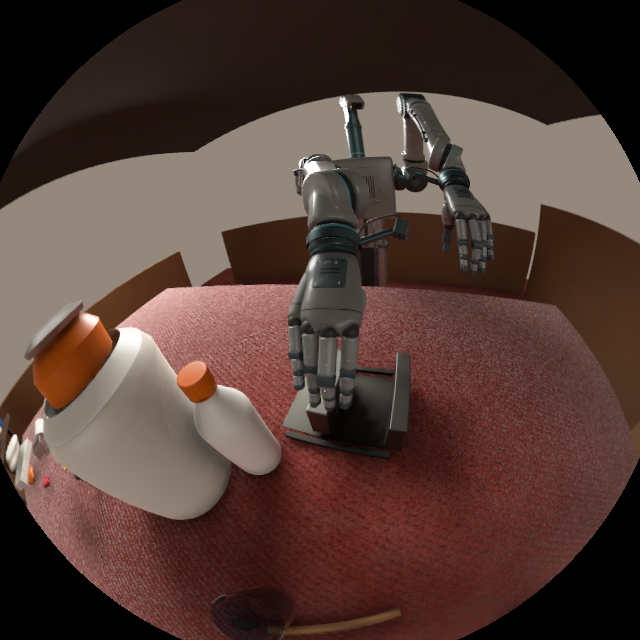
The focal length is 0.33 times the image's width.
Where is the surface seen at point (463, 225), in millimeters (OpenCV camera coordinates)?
(223, -147, 250)

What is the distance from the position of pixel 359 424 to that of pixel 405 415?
0.086 meters

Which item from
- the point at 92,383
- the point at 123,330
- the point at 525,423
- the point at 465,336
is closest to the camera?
the point at 92,383

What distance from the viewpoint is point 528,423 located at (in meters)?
0.189

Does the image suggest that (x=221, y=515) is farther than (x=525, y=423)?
No

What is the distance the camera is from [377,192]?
0.638m

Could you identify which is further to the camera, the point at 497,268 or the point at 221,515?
the point at 497,268

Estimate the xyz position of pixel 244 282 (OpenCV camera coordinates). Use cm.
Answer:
(-112.2, -55.7, 295.0)

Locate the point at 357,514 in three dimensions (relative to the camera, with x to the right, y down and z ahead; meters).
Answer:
(0.044, 0.228, 0.168)

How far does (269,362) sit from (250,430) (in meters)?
0.238

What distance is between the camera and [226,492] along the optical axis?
19.8cm

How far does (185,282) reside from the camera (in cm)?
216.2

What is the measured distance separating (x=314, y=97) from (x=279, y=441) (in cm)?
264.1

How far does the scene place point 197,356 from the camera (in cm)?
45.4

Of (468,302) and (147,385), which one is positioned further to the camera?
(468,302)

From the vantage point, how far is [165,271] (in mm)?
1865

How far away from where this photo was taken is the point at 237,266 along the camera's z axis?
298.1cm

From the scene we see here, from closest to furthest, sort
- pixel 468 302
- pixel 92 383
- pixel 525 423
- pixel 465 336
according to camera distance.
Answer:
pixel 92 383 < pixel 525 423 < pixel 465 336 < pixel 468 302

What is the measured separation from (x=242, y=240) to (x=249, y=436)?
2984 millimetres

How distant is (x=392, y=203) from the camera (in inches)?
25.52

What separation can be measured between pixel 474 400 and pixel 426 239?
2174 mm

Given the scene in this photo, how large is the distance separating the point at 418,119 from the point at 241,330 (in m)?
0.717

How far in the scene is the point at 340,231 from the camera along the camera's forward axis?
0.209 meters
